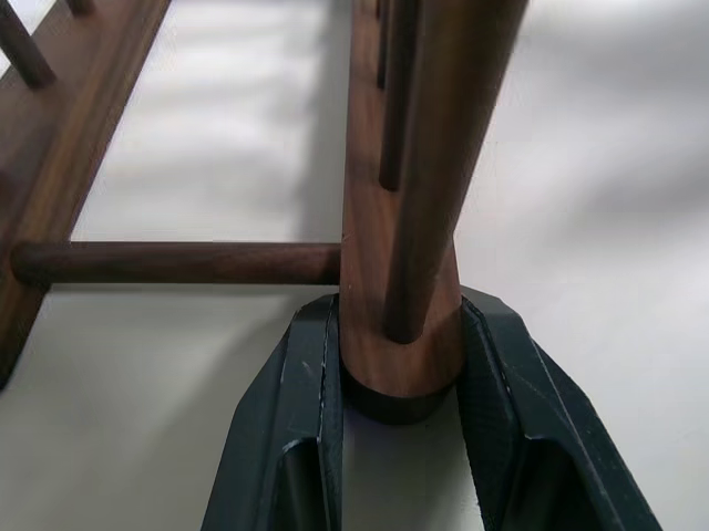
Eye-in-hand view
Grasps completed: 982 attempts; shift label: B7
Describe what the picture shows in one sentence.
A dark brown wooden rack with round pegs sits over a pale surface, with the rounded end of one rail between black gripper jaws.
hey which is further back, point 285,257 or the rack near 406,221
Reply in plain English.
Farther: point 285,257
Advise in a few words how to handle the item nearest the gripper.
Hold the flat rail, avoiding the pegs.
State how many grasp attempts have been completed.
982 grasp attempts have been completed.
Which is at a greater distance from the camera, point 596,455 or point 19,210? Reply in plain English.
Farther: point 19,210
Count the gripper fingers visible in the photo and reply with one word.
Two
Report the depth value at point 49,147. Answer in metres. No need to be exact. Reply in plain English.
The camera is 0.12 m from point 49,147.
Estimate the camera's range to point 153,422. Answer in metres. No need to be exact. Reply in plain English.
Around 0.09 m.
